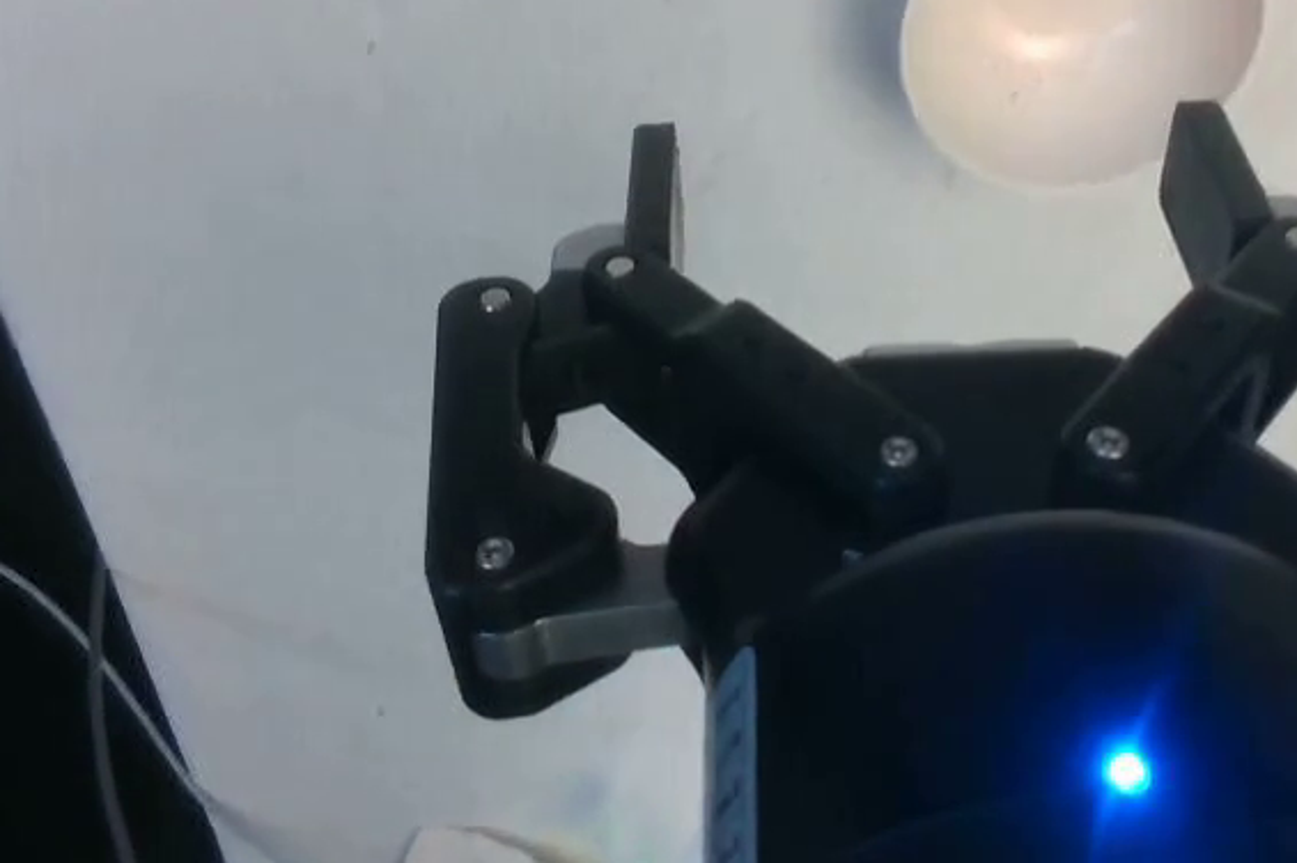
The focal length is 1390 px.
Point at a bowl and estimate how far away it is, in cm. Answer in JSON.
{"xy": [1082, 14], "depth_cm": 50.2}
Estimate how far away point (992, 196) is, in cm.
56.2
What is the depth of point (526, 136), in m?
0.552
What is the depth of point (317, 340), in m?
0.619
